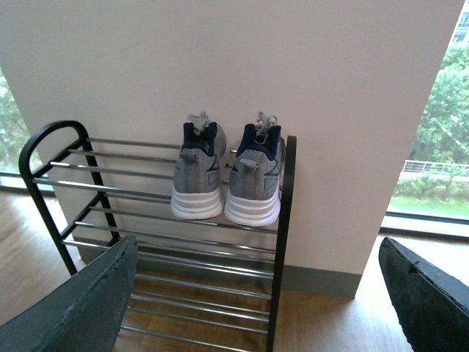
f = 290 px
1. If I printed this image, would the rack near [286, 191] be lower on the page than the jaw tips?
No.
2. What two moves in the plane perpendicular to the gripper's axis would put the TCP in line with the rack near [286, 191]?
Right 7.3 cm, down 17.5 cm.
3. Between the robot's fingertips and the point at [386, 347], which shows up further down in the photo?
The point at [386, 347].
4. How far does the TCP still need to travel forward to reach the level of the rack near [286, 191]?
About 31.1 cm.
